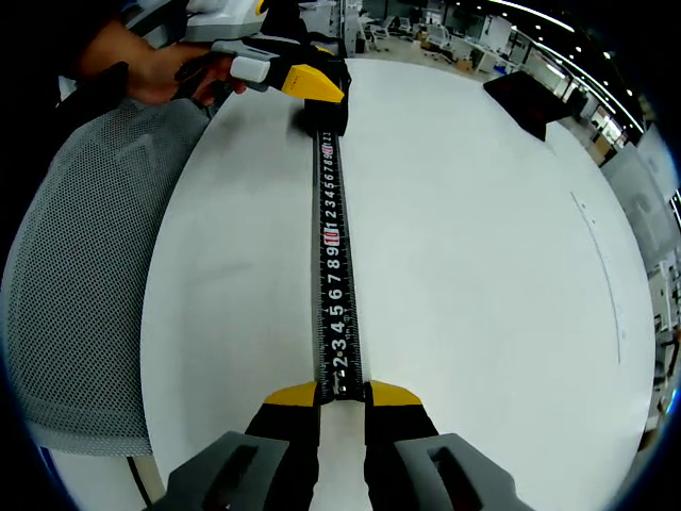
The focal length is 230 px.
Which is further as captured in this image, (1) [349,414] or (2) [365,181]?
(2) [365,181]

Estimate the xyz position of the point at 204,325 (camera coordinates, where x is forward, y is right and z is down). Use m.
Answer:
(0.136, -0.099, 0.039)

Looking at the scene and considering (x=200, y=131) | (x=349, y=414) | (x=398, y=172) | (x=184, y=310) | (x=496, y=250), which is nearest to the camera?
(x=349, y=414)

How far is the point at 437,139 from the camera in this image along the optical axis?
213 millimetres

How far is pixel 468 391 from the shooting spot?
0.122 metres

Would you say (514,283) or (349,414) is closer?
(349,414)

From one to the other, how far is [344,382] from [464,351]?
0.087 meters

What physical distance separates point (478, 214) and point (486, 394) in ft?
0.498

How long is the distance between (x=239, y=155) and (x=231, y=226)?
9.6 centimetres

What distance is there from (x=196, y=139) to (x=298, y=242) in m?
0.252

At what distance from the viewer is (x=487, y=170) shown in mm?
199

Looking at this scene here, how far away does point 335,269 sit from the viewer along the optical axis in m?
0.140

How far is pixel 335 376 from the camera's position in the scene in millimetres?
107

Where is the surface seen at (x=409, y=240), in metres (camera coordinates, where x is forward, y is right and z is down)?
(0.162, 0.049, -0.023)

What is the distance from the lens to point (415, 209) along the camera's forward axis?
173 mm

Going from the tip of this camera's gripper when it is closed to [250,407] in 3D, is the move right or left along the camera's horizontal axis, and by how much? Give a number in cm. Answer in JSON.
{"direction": "left", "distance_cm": 6.4}

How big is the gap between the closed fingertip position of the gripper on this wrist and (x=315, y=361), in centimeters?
2.2

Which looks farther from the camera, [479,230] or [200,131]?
[200,131]

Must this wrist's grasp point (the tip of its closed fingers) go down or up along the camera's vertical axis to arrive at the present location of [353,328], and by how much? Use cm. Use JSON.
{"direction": "up", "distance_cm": 3.0}

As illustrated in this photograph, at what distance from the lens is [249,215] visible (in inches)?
6.69

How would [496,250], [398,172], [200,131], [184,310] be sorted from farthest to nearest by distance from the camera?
[200,131]
[398,172]
[496,250]
[184,310]

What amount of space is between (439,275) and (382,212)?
0.214 ft

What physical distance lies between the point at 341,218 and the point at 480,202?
0.137 meters

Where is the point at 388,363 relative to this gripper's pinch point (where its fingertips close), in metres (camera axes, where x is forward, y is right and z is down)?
(0.005, 0.025, -0.004)

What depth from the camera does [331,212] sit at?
16.1 cm

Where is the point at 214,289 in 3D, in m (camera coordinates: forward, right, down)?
(0.146, -0.094, 0.014)

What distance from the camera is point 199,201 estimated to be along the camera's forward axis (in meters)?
0.179
